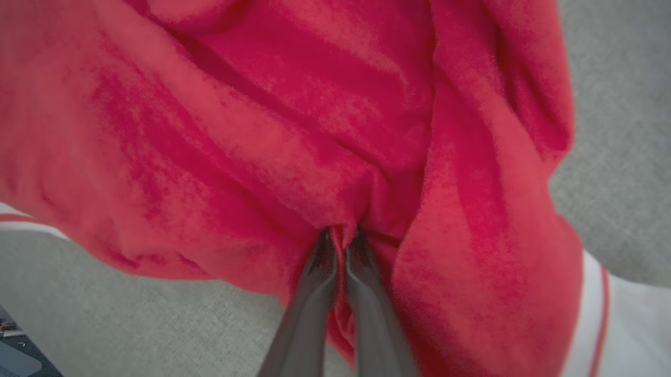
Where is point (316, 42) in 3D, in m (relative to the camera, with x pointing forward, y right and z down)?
(0.102, -0.007, -0.058)

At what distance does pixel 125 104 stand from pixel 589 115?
0.667 ft

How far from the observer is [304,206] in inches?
3.98

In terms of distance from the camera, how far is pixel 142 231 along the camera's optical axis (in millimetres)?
97

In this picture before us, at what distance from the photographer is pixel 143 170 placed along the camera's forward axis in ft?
0.345

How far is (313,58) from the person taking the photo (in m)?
0.104

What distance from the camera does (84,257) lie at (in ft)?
0.405

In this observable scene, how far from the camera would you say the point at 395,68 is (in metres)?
0.100

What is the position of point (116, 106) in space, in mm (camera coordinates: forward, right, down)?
(109, -94, -35)

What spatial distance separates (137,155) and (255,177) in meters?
0.051

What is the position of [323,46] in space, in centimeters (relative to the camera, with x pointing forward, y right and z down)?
(10.2, -0.4, -5.6)

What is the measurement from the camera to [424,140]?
0.332 ft

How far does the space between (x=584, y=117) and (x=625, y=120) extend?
21 millimetres

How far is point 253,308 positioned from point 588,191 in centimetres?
15.4

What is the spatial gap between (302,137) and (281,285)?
57 mm

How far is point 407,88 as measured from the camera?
10.1cm

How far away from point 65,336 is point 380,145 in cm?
18.5

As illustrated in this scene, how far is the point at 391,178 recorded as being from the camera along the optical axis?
0.103 meters
